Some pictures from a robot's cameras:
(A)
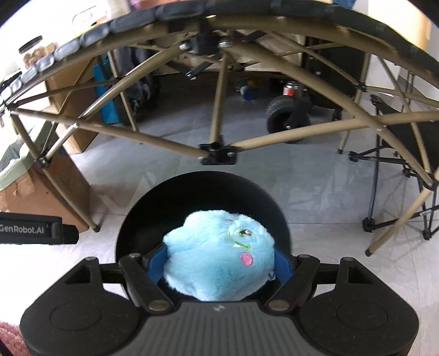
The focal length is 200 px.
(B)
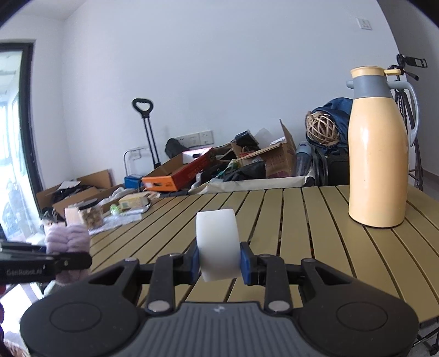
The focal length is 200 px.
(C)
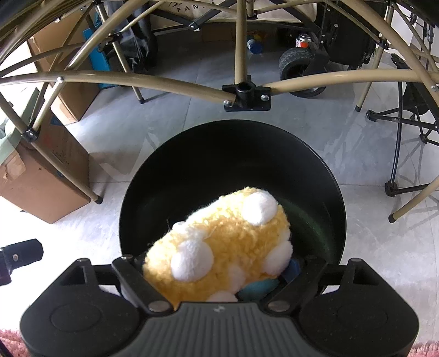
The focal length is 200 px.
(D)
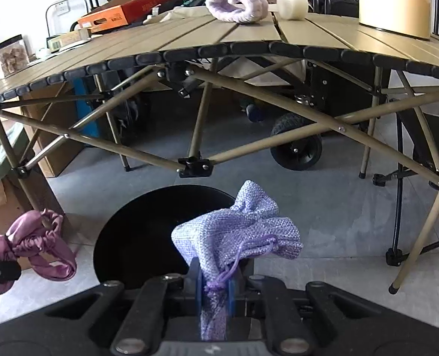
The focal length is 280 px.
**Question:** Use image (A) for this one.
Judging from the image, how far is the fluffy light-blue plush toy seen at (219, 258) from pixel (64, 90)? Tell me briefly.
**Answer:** Straight line: 53.0 centimetres.

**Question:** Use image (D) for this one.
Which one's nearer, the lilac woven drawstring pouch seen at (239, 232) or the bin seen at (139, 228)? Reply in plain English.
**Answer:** The lilac woven drawstring pouch, by the look of it.

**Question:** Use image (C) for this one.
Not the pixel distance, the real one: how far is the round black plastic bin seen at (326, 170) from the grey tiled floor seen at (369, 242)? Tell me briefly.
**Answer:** Straight line: 36.9 centimetres.

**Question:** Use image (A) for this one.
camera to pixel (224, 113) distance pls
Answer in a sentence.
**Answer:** Pixel (224, 113) sits about 90.0 centimetres away.

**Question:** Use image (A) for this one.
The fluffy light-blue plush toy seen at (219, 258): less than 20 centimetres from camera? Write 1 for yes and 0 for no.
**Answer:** 1

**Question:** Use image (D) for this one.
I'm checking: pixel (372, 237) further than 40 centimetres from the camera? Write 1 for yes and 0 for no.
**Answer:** 1

